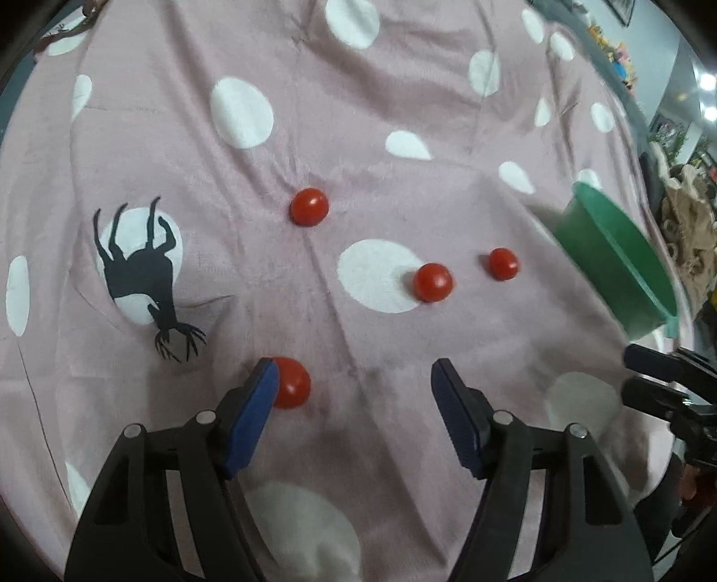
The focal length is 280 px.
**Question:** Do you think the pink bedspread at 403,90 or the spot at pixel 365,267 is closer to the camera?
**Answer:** The nearer one is the spot at pixel 365,267.

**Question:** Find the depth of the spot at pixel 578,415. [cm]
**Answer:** 12.4 centimetres.

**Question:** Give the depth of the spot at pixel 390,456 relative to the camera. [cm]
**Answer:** Approximately 12.3 centimetres.

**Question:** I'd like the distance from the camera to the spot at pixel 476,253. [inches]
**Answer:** Estimated at 9.1 inches.

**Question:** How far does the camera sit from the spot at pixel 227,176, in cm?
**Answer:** Maybe 19.1 centimetres.

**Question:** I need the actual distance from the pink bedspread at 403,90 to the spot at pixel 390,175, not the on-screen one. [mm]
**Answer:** Roughly 121 millimetres.

